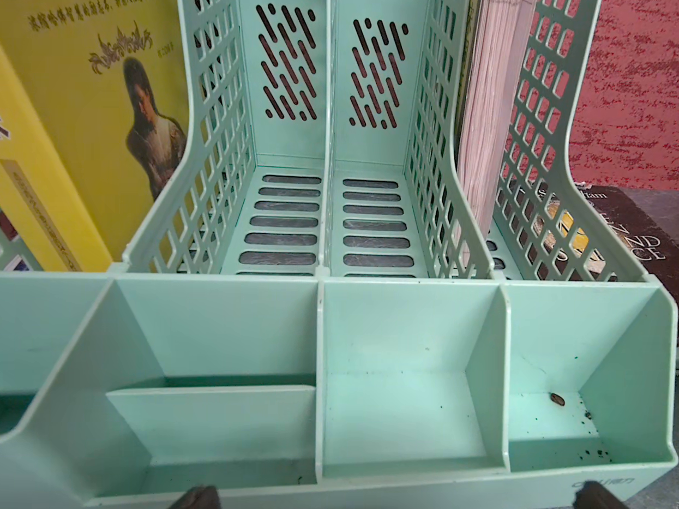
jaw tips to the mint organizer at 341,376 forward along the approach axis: 9.3 centimeters
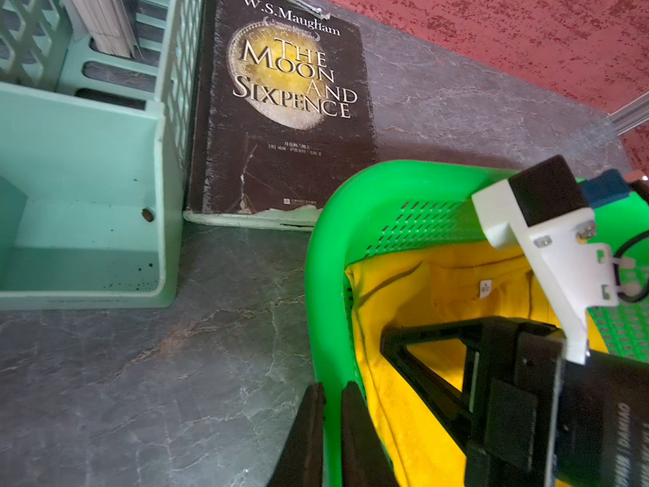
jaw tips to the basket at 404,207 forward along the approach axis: 8.0 centimeters
